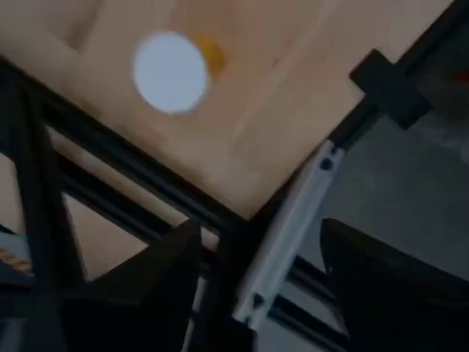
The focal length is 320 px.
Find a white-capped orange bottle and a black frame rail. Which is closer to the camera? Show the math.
White-capped orange bottle: at (173, 71), depth ≈ 18.3 cm
Black frame rail: at (308, 273), depth ≈ 30.2 cm
Depths: 18.3 < 30.2
Answer: white-capped orange bottle
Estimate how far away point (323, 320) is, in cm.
32.5
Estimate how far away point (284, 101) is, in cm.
24.7
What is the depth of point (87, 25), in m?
0.24
